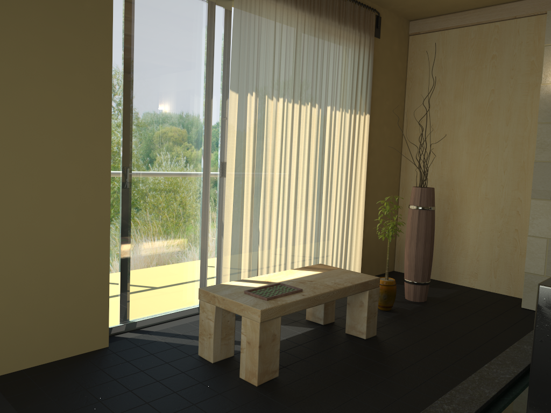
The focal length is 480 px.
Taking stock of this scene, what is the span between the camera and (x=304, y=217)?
4006mm

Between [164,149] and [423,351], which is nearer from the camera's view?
[423,351]

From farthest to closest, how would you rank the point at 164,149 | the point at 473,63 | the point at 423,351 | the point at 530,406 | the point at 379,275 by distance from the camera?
the point at 379,275
the point at 473,63
the point at 164,149
the point at 423,351
the point at 530,406

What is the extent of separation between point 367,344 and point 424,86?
294 centimetres

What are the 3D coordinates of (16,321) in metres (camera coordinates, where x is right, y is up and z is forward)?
(-1.34, -0.63, 2.47)

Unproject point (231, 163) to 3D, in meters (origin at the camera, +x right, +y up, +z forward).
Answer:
(-0.31, 0.25, 3.36)

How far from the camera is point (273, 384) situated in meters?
2.46

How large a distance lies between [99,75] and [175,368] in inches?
66.0

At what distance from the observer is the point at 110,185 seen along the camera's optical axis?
277cm

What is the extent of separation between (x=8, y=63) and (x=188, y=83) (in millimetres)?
1197

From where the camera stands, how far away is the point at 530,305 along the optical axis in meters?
3.96

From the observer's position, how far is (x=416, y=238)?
4.00 meters

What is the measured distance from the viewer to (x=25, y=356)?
2517 mm

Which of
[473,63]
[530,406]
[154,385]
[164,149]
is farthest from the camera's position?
[473,63]

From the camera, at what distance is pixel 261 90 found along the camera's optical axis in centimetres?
351

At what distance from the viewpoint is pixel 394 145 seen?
4988mm

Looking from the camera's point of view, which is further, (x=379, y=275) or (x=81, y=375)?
(x=379, y=275)

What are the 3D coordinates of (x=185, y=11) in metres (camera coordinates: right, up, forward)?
(-0.61, 1.27, 3.23)

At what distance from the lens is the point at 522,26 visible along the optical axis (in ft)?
13.9

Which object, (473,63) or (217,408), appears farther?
(473,63)

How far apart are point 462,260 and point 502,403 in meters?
2.48

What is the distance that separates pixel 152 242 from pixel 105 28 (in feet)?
4.47

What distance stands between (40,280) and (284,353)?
1433 millimetres
